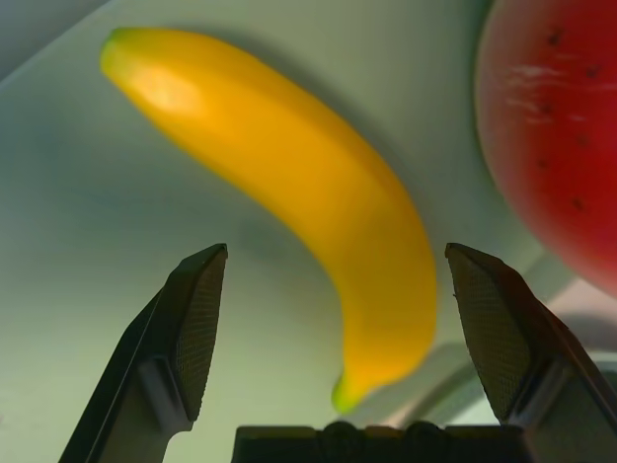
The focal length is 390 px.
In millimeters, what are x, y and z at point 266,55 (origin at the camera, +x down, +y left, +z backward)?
(-54, 13, -120)

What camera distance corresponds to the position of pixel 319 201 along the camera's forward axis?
0.132 m

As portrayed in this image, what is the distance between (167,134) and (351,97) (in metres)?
0.062

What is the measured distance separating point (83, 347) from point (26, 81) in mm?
89

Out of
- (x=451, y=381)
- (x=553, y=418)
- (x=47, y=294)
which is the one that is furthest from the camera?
(x=451, y=381)

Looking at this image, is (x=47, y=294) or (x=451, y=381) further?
(x=451, y=381)

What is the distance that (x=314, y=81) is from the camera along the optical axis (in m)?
0.127

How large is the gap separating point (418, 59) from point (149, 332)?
0.391ft

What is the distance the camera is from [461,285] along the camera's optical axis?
0.384 feet

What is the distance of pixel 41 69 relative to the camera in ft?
0.343

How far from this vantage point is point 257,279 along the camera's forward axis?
0.475 feet

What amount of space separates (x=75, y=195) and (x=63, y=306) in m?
0.040

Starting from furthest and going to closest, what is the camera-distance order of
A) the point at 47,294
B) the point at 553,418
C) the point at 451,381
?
the point at 451,381 → the point at 47,294 → the point at 553,418

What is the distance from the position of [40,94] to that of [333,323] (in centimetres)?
12.6

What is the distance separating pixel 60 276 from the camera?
0.415 ft

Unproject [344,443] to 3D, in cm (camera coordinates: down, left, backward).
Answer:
(3.4, -0.6, -6.1)

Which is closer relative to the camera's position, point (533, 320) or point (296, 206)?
point (533, 320)

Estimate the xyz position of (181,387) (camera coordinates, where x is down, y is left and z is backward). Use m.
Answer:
(0.034, 0.028, -0.084)

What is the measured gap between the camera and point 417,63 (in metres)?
0.134

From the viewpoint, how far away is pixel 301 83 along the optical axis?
12.6 cm

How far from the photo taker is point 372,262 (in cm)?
14.4

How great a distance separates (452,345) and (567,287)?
61 mm
